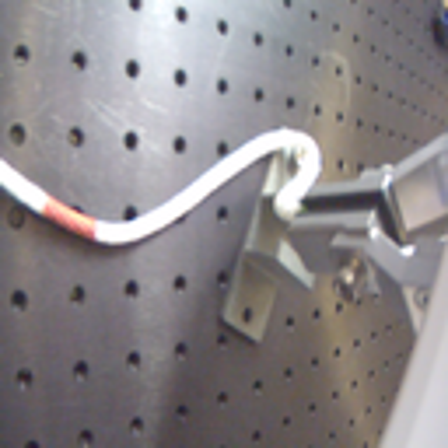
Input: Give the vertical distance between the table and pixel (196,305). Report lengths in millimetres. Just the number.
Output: 0
